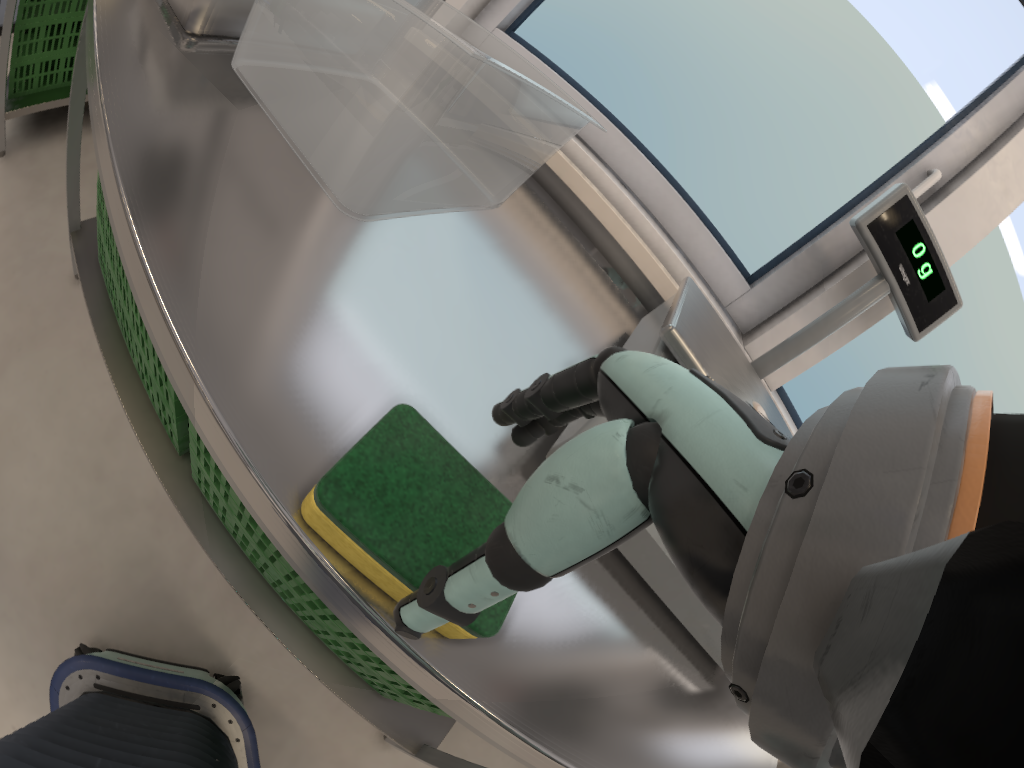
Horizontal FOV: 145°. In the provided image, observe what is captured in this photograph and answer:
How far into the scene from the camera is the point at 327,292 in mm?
218

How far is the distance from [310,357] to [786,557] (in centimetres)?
20.8

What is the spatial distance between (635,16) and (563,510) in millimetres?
772

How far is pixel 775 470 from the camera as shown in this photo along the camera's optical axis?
46 mm

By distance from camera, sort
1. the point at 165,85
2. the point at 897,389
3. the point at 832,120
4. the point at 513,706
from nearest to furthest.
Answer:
the point at 897,389
the point at 513,706
the point at 165,85
the point at 832,120

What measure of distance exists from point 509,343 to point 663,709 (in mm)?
304

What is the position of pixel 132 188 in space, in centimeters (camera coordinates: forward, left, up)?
(14.5, 22.8, 11.7)

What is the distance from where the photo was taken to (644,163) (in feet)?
1.785

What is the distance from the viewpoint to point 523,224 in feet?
1.500

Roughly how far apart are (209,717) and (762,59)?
1404mm

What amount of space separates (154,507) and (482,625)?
100.1cm

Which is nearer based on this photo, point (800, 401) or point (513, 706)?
point (513, 706)

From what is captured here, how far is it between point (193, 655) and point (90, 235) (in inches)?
42.64

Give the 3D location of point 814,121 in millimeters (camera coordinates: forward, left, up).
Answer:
(410, -471, 409)

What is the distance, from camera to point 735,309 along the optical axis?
570mm

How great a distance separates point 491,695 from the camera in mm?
154

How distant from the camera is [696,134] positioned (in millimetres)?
515

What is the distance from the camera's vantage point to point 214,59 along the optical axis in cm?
24.0

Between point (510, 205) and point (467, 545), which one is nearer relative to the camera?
point (467, 545)

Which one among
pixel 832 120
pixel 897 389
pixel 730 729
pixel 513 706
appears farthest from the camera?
pixel 832 120

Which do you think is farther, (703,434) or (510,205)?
(510,205)

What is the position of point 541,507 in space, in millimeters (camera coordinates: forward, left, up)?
(81, -6, -25)

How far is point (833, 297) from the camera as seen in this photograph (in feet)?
1.474
